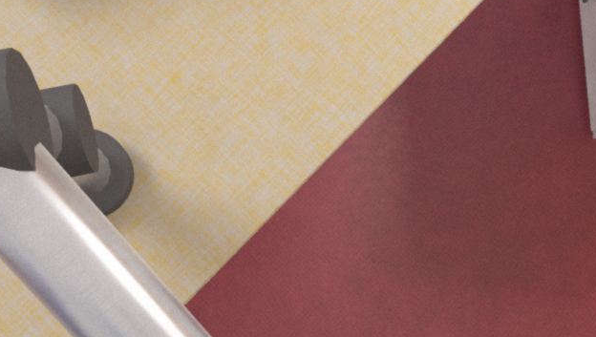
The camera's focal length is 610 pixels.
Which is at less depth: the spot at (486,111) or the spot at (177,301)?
spot at (177,301)
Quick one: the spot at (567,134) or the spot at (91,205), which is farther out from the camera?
spot at (567,134)
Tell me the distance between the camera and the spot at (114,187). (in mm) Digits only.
618
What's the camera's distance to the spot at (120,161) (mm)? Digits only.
623
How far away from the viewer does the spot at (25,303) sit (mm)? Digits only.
622
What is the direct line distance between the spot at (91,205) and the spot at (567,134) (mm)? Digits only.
1304
